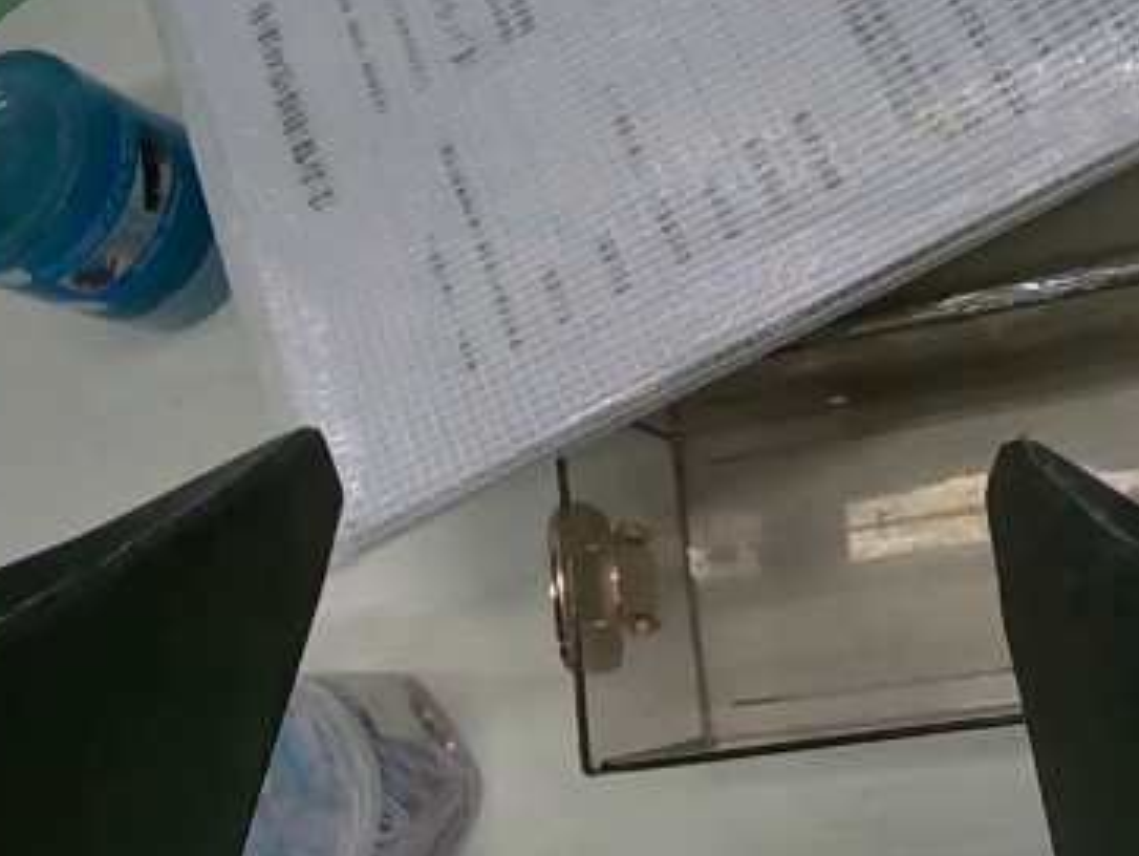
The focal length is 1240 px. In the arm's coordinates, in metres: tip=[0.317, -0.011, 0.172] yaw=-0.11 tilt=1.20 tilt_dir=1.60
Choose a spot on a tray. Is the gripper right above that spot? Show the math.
Tray: at (961, 508)
Where the gripper would land: (909, 585)
Error right in the image ≈ 0.013 m
Error up in the image ≈ 0.018 m
Image right, in the arm's axes = (cos(yaw), sin(yaw)) = (cos(-0.11), sin(-0.11)) = (0.994, -0.110)
Image up, in the arm's axes = (-sin(yaw), cos(yaw)) = (0.110, 0.994)
Move = error right * image right + error up * image up = 0.013 * (0.994, -0.110) + 0.018 * (0.110, 0.994) = (0.015, 0.016) m
Target = tip + move = (0.317, -0.011) + (0.015, 0.016) = (0.332, 0.005) m
Length of the move = sqrt(0.015^2 + 0.016^2) = 0.022 m
Lined up (within 0.02 m)? 0.022 >= 0.02, so no
